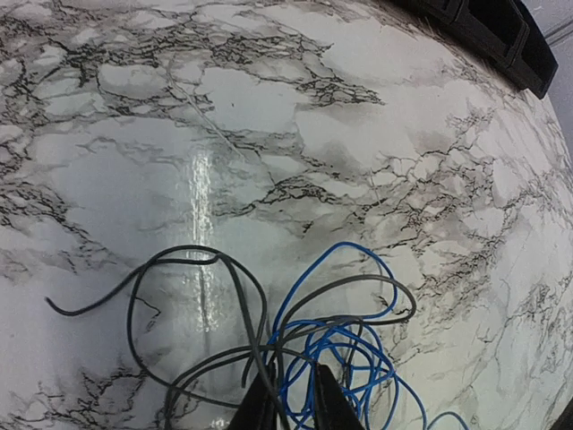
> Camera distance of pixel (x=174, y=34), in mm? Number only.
146
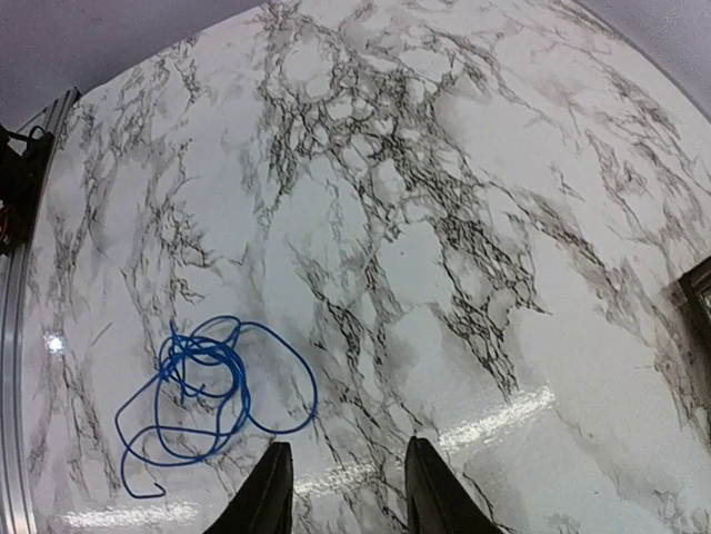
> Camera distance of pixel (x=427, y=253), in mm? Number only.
237
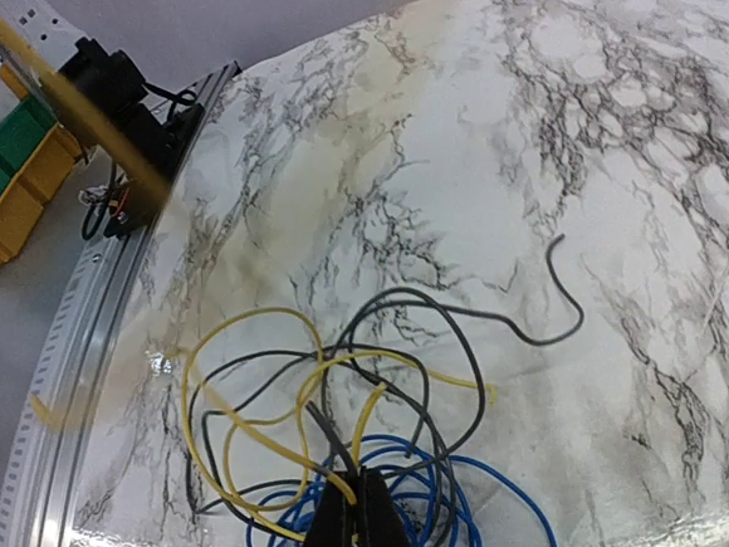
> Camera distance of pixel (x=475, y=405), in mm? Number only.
154
